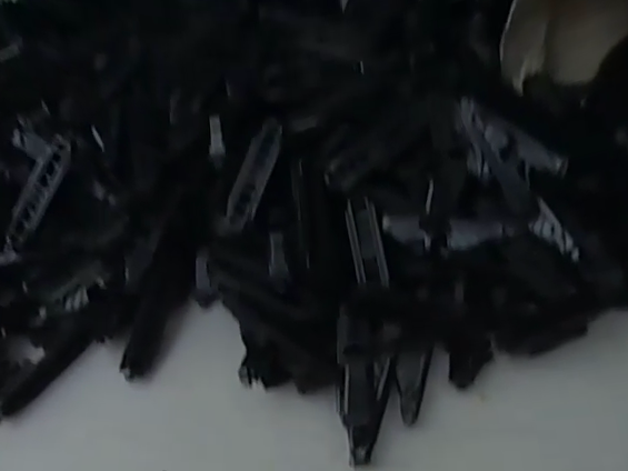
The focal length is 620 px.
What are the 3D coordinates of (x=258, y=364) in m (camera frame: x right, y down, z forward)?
(-0.033, 0.077, 0.366)

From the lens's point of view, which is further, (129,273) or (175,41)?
(175,41)

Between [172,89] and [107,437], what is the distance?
22.8 centimetres

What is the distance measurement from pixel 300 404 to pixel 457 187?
168mm

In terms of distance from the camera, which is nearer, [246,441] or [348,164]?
[246,441]

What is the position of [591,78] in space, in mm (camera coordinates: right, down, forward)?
(197, -112, 455)

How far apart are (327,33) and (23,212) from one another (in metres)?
0.245

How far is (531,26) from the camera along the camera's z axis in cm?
44.1

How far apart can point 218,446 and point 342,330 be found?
3.94 inches

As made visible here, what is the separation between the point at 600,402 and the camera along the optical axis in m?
0.376

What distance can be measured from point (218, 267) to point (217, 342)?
0.052m

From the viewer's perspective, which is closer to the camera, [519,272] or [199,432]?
[199,432]

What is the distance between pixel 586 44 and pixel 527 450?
28.2 cm

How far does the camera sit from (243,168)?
1.304ft

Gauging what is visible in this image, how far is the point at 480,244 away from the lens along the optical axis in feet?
1.267

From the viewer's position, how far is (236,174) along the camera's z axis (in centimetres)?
39.8

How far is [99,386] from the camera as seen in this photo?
0.380m

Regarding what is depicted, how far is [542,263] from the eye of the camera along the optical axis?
40.1 centimetres

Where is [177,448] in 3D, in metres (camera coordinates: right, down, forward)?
(-0.081, 0.125, 0.361)

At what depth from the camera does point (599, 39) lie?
1.474 ft

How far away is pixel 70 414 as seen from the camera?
371 mm
